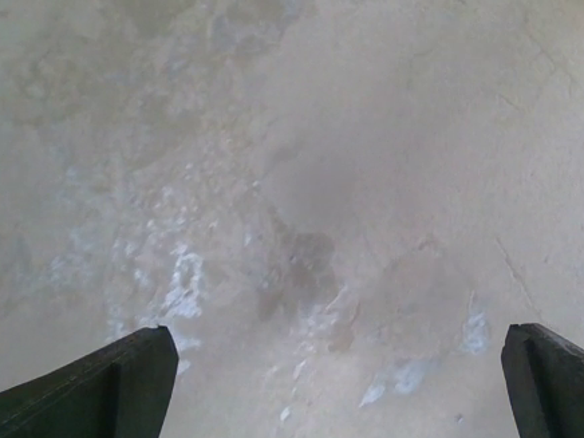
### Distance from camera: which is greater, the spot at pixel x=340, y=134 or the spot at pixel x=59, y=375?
The spot at pixel x=340, y=134.

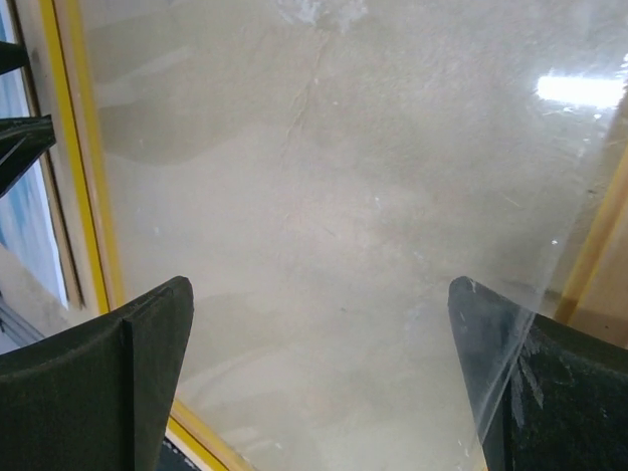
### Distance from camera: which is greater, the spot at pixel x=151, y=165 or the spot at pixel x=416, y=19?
The spot at pixel x=151, y=165.

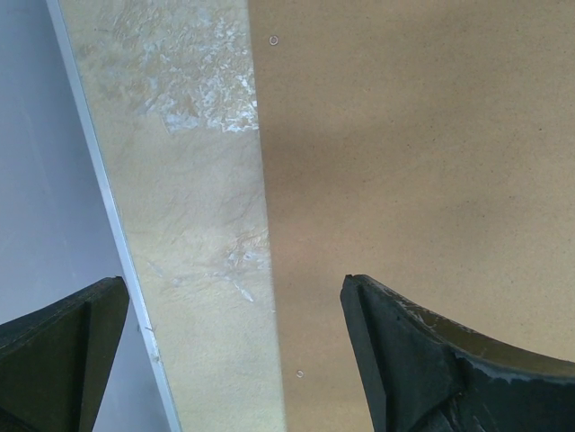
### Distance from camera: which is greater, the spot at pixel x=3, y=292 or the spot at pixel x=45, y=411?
The spot at pixel x=3, y=292.

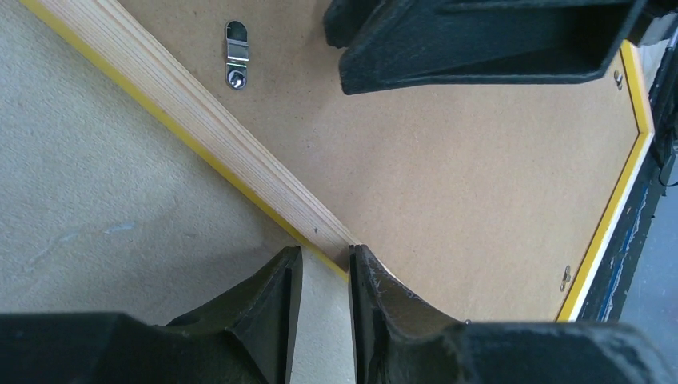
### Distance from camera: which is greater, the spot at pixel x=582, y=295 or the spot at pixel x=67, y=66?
The spot at pixel x=582, y=295.

